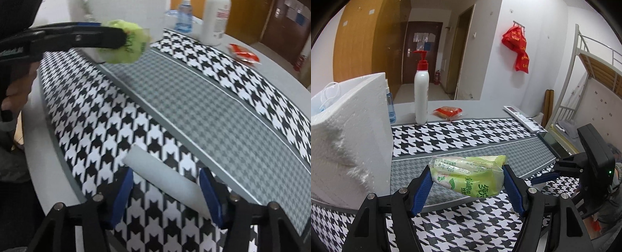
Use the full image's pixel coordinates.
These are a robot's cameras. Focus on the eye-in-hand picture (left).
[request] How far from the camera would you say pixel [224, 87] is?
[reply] 205 millimeters.
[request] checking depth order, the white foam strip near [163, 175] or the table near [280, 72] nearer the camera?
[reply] The white foam strip.
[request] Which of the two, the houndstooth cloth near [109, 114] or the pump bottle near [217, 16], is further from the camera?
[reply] The pump bottle.
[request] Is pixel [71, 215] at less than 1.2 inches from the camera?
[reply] No.
